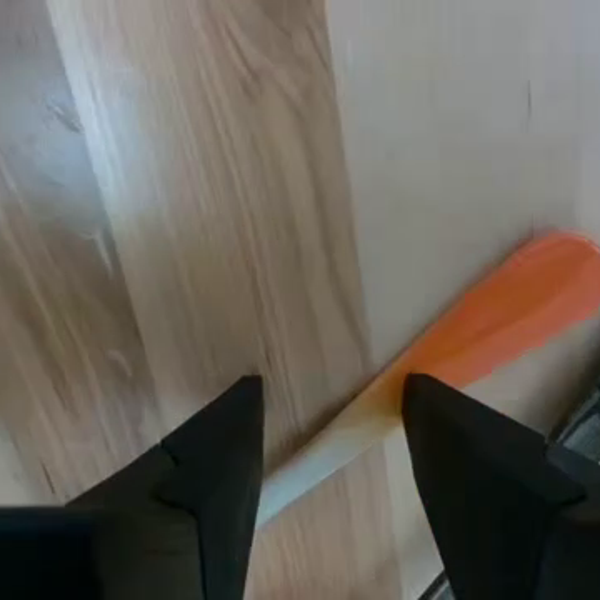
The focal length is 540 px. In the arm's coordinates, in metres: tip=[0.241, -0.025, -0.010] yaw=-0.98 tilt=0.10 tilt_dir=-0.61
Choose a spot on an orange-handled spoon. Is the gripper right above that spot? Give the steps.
Orange-handled spoon: at (542, 292)
Where the gripper would land: (333, 399)
Offset right in the image: about 0.039 m
Offset up in the image: about 0.022 m
Image right, in the arm's axes = (cos(yaw), sin(yaw)) = (cos(-0.98), sin(-0.98)) = (0.557, -0.830)
Image up, in the arm's axes = (-sin(yaw), cos(yaw)) = (0.830, 0.557)
Move = offset right * image right + offset up * image up = 0.039 * (0.557, -0.830) + 0.022 * (0.830, 0.557) = (0.040, -0.020) m
Goal = tip + move = (0.241, -0.025) + (0.040, -0.020) = (0.281, -0.045) m
Distance to move = sqrt(0.040^2 + (-0.020)^2) = 0.045 m
Lined up (within 0.02 m)? 0.045 >= 0.02, so no
